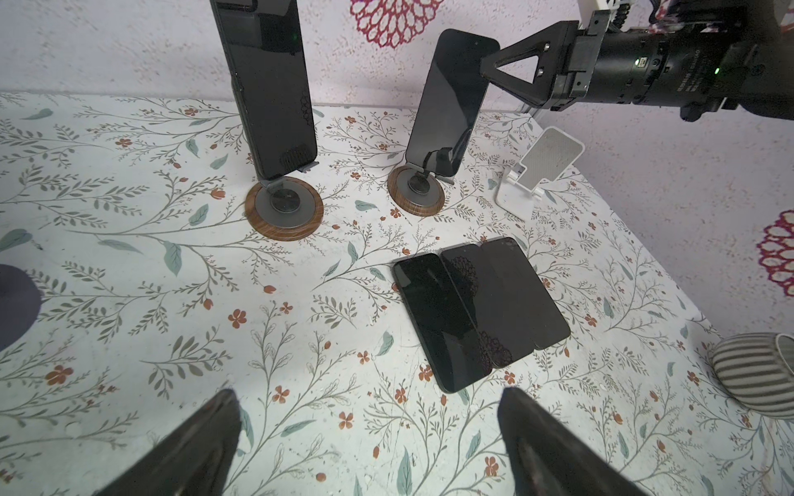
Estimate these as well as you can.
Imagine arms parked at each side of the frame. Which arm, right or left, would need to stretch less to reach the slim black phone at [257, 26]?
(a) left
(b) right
(a)
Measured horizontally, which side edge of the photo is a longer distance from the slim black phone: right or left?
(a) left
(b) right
(b)
